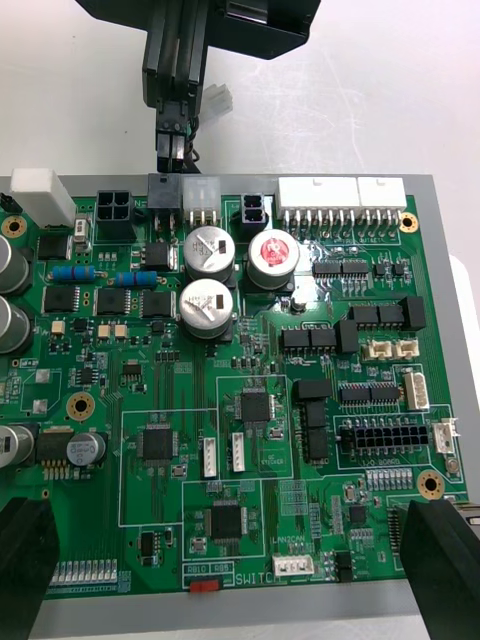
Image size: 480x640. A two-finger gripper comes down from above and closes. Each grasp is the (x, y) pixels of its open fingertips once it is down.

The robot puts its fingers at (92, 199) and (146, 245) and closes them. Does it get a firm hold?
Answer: No

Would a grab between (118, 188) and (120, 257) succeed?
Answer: Yes

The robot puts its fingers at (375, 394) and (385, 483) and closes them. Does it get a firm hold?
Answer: Yes

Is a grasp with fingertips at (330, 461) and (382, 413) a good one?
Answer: No

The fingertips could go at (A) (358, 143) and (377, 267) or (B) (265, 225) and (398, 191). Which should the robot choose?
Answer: A

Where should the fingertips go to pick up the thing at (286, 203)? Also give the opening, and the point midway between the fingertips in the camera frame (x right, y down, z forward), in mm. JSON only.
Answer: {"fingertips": [[319, 147], [349, 275]], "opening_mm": 58, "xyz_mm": [39, -45, 155]}

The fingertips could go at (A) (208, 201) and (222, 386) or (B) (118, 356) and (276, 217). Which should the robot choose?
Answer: A

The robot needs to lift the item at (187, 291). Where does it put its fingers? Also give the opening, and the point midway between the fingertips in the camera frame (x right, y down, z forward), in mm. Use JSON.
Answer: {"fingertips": [[161, 212], [254, 378]], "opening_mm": 72, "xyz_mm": [-10, -11, 142]}

